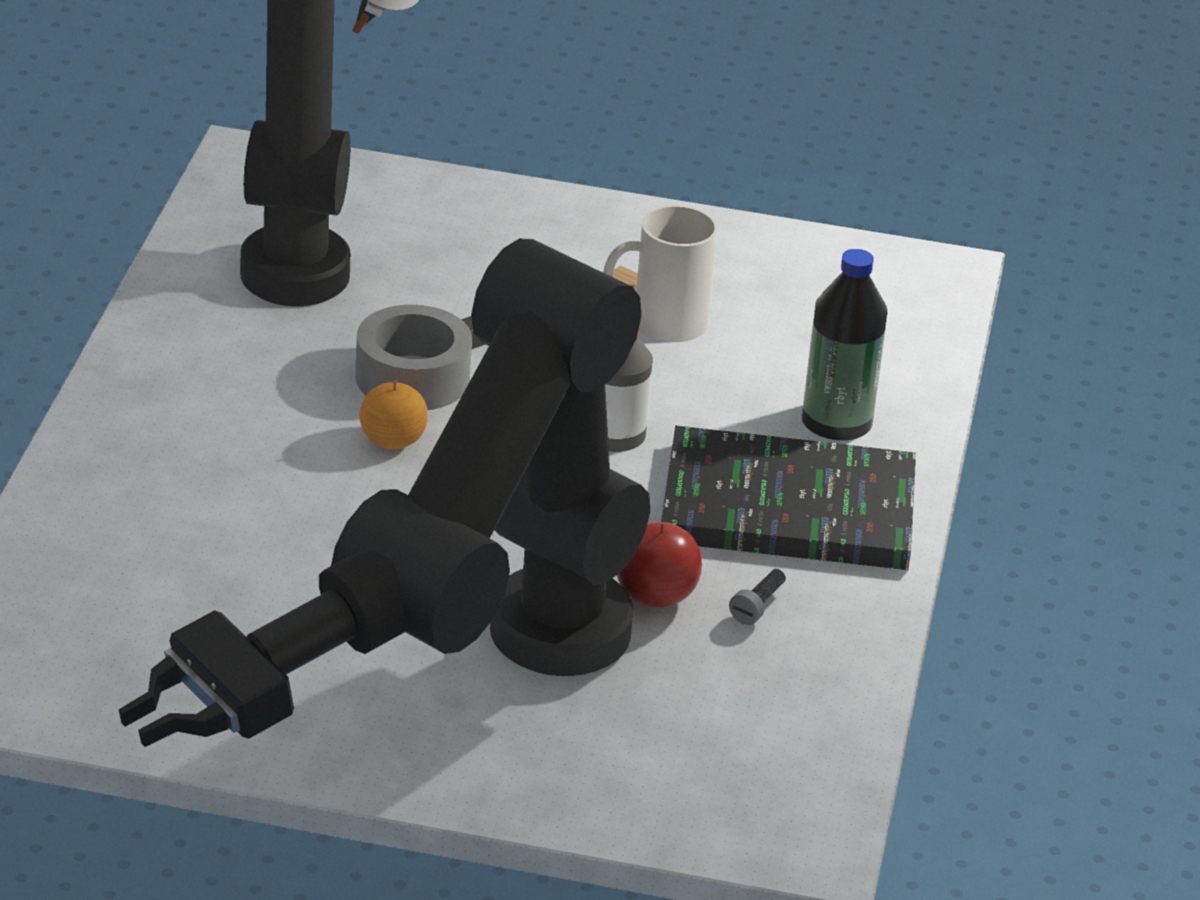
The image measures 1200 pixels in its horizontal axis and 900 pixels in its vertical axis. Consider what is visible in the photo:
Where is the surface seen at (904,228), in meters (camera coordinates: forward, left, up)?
(5.036, -0.418, 0.304)

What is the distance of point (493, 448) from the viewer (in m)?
2.841

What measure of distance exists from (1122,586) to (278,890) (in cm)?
114.5

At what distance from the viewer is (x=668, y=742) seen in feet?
10.112

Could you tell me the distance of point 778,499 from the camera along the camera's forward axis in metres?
3.337

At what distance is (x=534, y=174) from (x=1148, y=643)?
4.017ft

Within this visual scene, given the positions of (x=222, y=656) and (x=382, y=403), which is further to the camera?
(x=382, y=403)

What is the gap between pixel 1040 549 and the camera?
4459 millimetres

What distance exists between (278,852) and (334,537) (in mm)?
744

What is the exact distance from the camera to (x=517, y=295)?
2.924m

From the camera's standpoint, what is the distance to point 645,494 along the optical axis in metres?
3.100

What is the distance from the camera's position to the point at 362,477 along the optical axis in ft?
11.015

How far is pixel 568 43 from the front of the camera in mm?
5390

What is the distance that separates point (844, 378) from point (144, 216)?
1753 millimetres

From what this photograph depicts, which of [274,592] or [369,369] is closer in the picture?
[274,592]

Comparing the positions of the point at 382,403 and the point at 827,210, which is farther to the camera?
the point at 827,210

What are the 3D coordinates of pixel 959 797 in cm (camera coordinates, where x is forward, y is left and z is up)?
(407.5, -40.0, -38.6)

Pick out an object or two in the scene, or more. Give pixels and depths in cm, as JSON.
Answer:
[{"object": "mug", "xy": [673, 271], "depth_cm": 352.3}, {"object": "bottle", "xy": [845, 352], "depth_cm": 339.7}]
